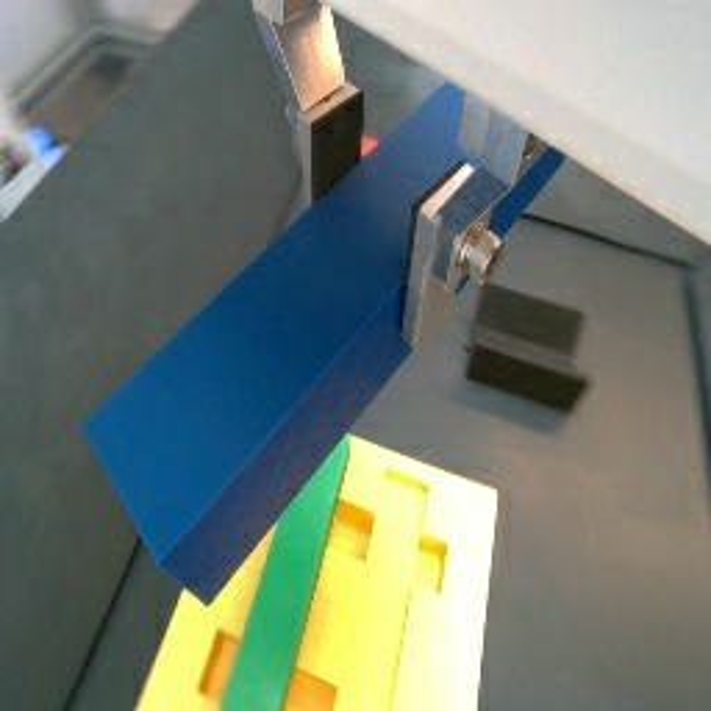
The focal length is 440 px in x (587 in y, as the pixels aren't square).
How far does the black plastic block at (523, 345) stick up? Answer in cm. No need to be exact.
5 centimeters.
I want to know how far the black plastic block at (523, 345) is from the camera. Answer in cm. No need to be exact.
51 centimeters.
